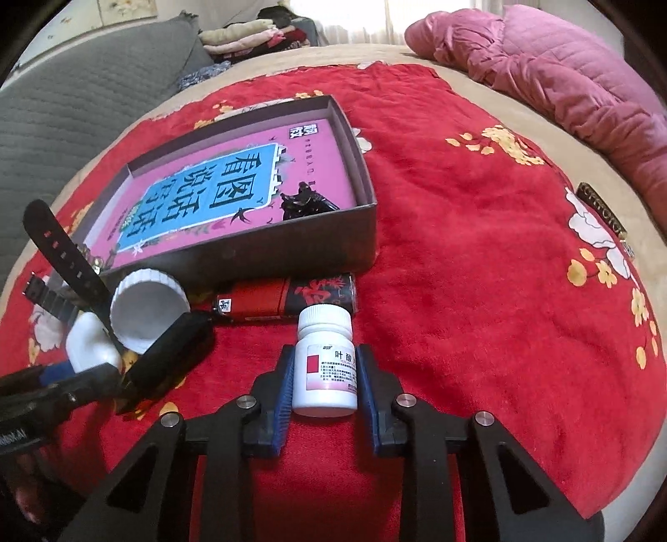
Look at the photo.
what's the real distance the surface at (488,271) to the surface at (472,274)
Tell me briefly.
About 1.1 cm.
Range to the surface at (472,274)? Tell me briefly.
I'd estimate 12.3 cm.
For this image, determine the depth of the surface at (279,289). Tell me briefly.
Depth: 13.4 cm.
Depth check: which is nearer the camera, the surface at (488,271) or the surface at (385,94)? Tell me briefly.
The surface at (488,271) is the nearer one.
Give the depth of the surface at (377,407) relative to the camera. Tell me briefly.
Depth: 7.7 cm.
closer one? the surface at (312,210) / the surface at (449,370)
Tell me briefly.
The surface at (449,370) is closer.
